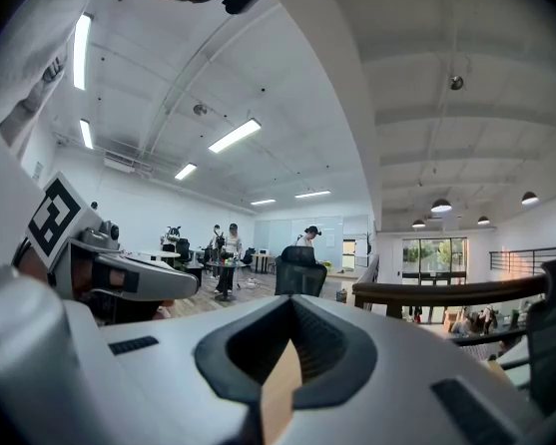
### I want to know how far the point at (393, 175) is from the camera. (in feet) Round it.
~11 ft.

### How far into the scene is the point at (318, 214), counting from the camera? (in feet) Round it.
~17 ft.

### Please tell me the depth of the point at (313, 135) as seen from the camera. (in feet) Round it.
~10 ft.

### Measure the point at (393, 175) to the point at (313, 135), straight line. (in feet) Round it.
~9 ft.

